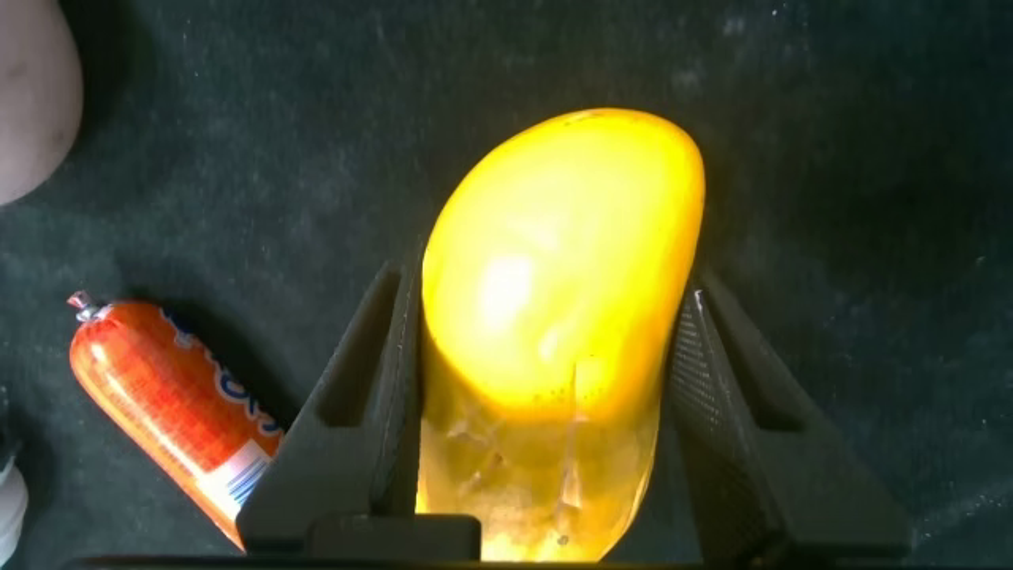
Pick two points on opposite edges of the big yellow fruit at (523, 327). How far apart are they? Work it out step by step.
Actual size ≈ 5.2 cm
Opposite edges: (423, 308), (664, 356)
Apparent size = √((664 − 423)² + (356 − 308)²) = 246 px
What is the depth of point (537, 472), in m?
0.108
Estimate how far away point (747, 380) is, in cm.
9.5
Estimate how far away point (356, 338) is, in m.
0.102
